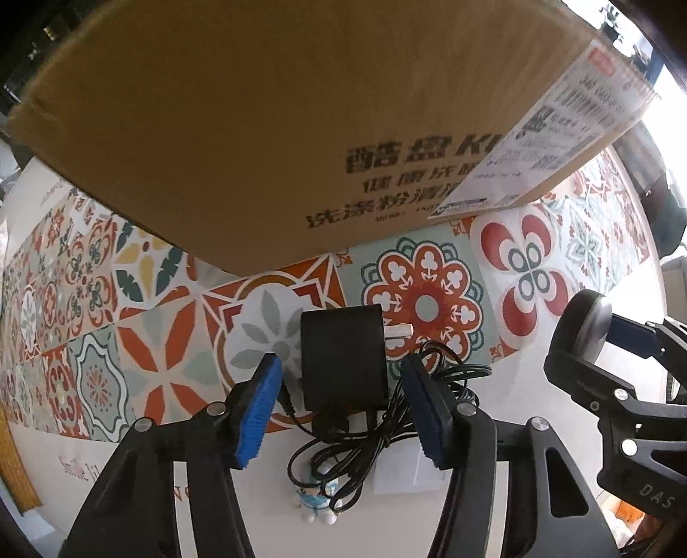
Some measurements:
measured distance the small white figurine at x=318, y=502 to the patterned table mat at x=150, y=356 (centimetres): 15
measured distance the surface at x=457, y=87 to the surface at x=506, y=241 (centimetres): 15
measured distance the large cardboard box at x=258, y=129 to the surface at x=317, y=401 (centimetres): 12
measured distance the black power adapter at x=341, y=356 to the surface at x=513, y=268 (centimetres): 14
